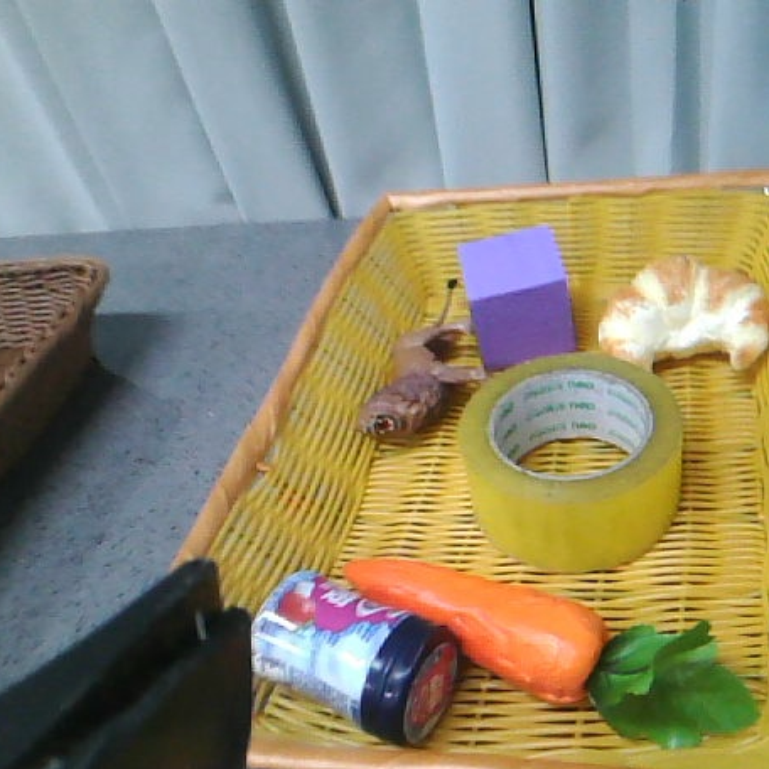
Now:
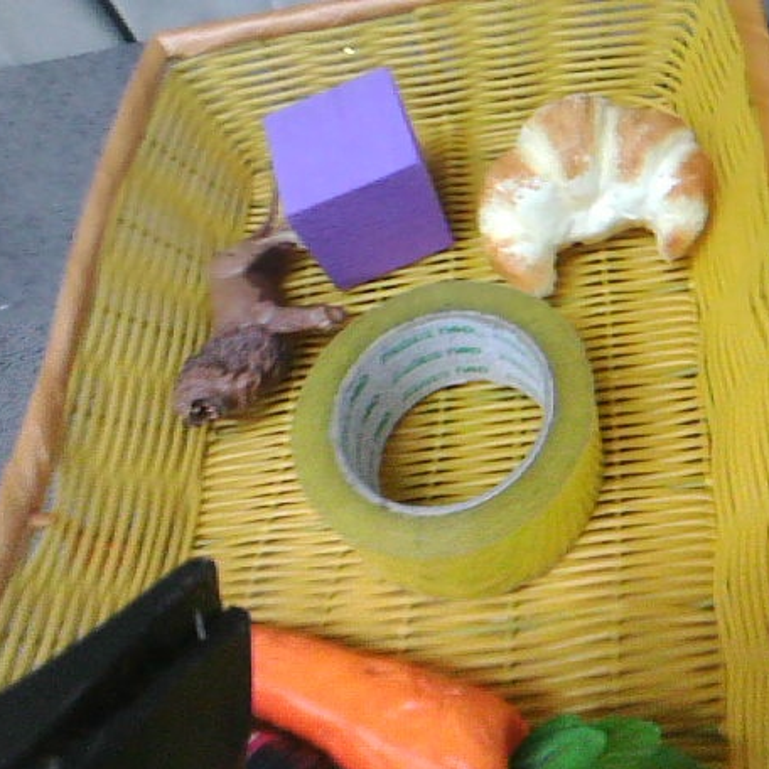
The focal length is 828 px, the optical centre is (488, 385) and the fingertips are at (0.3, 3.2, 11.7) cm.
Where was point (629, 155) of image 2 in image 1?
[715, 294]
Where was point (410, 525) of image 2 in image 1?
[544, 484]
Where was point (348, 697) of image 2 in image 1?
[481, 594]
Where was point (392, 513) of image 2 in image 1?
[530, 476]
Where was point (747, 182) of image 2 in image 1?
out of view
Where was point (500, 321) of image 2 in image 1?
[615, 378]
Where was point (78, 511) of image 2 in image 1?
[286, 472]
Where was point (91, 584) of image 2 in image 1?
[287, 520]
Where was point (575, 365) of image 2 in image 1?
[669, 407]
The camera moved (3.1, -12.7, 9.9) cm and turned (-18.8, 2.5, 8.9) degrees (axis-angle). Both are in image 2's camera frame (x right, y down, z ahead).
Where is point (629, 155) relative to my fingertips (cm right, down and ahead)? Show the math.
In image 1: (715, 294)
Lens distortion: small
Corrected for the turn = (715, 294) rotated by (18.8, -2.5, -8.9) degrees = (657, -35)
Shift in y = -35 - 155 = -190 px
Pixels from centre = -35 - 385 = -420 px
Depth = (focal length * move down - pixels from centre * move ahead) / shift = (828 * (-12.7) - (-420) * 9.9) / (-190) = (-10515.6 - (-4158)) / (-190) = -6357.6 / (-190) = 33.5 cm
Right of the camera = (x - centre x) * depth / focal length = (629 - 488) * 33.5 / 828 = 5.7 cm
Down from the camera = (y - centre y) * depth / focal length = (155 - 385) * 33.5 / 828 = -9.3 cm
Offset = (right, down, depth) - fingertips = (5.7, -9.3, 33.5) - (0.3, 3.2, 11.7) = (5.4, -12.5, 21.8) cm
Would closing now pinch that exact spot? no
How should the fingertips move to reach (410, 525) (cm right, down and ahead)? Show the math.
In image 1: (544, 484)
Lens distortion: small
Corrected for the turn = (544, 484) rotated by (18.8, -2.5, -8.9) degrees = (502, 203)
Shift in y = 203 - 525 = -322 px
Pixels from centre = 203 - 385 = -182 px
Depth = (focal length * move down - pixels from centre * move ahead) / shift = (828 * (-12.7) - (-182) * 9.9) / (-322) = (-10515.6 - (-1801.8)) / (-322) = -8713.8 / (-322) = 27.1 cm
Right of the camera = (x - centre x) * depth / focal length = (410 - 488) * 27.1 / 828 = -2.6 cm
Down from the camera = (y - centre y) * depth / focal length = (525 - 385) * 27.1 / 828 = 4.6 cm
Offset = (right, down, depth) - fingertips = (-2.6, 4.6, 27.1) - (0.3, 3.2, 11.7) = (-2.9, 1.4, 15.4) cm
Would closing now pinch that exact spot? no
